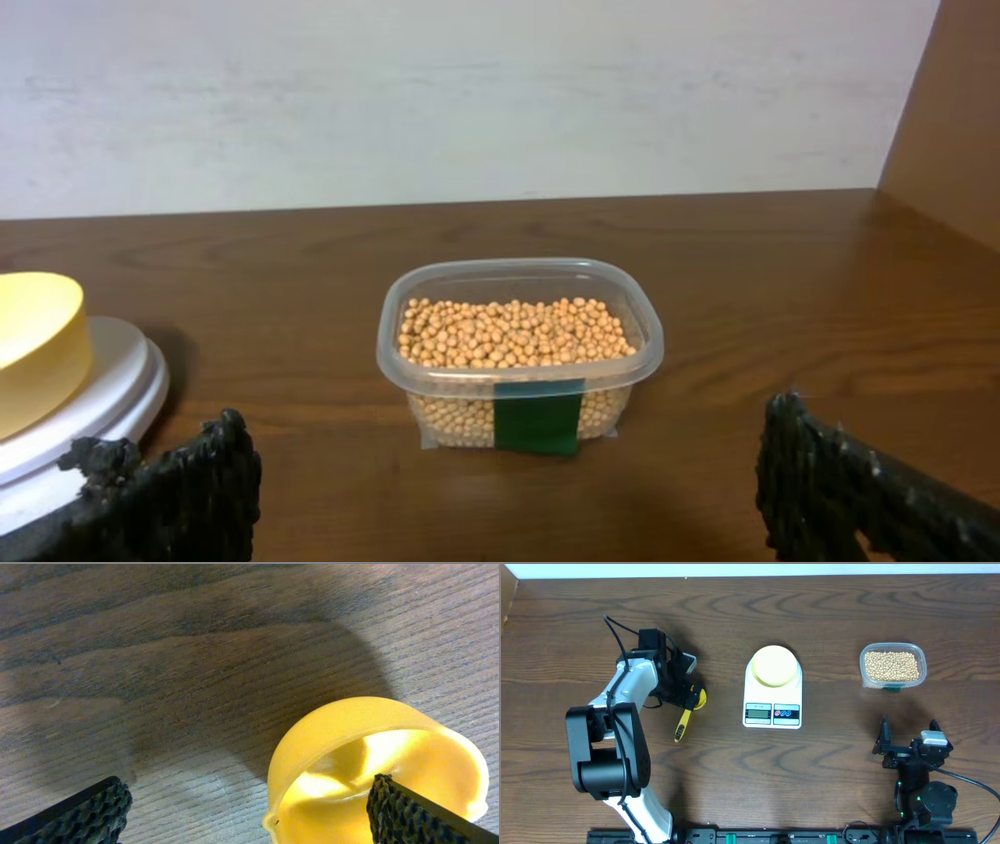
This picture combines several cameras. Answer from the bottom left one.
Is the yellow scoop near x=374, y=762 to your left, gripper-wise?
No
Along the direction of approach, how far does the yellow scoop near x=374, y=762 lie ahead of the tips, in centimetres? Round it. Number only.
1
